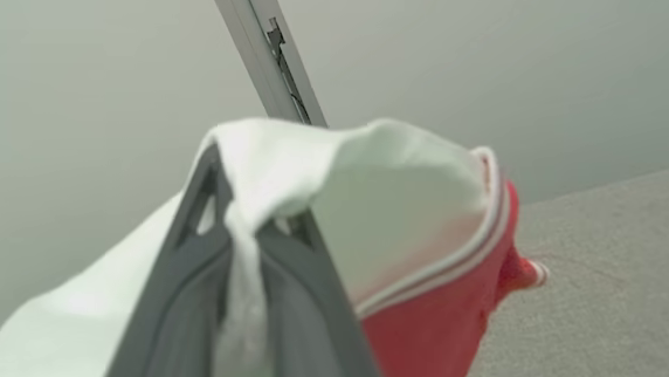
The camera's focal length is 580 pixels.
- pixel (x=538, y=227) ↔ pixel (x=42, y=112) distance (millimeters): 623
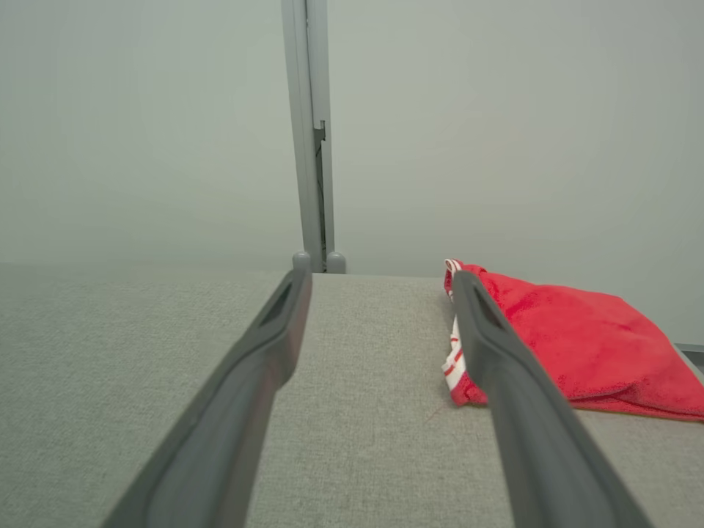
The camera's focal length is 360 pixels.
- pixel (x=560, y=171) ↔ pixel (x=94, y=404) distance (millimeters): 694
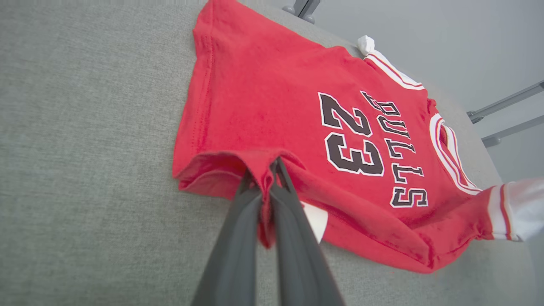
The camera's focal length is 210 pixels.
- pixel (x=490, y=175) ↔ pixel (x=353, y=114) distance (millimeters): 355
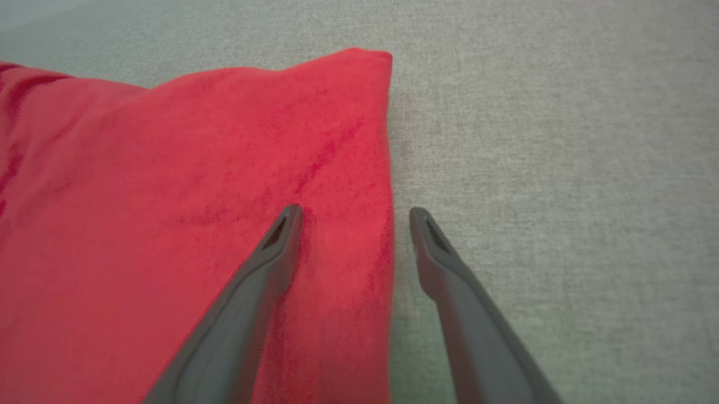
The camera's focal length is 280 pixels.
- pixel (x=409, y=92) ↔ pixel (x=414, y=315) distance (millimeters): 108
